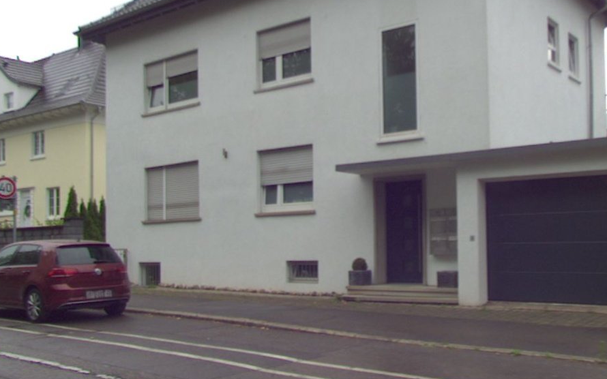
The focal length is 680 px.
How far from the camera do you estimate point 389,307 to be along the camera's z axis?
1259 centimetres

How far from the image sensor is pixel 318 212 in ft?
50.8

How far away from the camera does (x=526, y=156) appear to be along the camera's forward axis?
453 inches

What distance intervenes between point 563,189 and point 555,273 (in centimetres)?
139

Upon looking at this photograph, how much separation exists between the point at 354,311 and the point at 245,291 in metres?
5.22

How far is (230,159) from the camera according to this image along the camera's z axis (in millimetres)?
17390

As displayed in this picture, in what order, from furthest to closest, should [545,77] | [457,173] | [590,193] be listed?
[545,77] > [457,173] > [590,193]

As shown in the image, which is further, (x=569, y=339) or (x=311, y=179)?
(x=311, y=179)

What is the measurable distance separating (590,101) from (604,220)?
25.4 feet

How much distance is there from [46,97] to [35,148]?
3117 millimetres

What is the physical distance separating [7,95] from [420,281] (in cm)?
3077

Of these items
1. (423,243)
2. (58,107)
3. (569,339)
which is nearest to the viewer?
(569,339)

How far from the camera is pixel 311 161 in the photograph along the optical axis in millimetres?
15855

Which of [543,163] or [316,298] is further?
[316,298]

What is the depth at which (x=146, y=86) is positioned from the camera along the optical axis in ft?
65.9

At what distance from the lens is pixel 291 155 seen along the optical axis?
16260 millimetres

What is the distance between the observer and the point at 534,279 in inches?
459

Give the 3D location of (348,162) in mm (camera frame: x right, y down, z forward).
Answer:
(1016, -567, 15006)

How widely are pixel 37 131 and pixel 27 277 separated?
23.9 meters

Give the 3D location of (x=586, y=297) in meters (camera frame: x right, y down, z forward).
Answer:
(4.73, 1.76, 10.99)

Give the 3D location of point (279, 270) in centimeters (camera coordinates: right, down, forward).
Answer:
(-53, 186, 1613)

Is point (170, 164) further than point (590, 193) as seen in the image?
Yes

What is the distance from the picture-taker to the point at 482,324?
10.0 meters
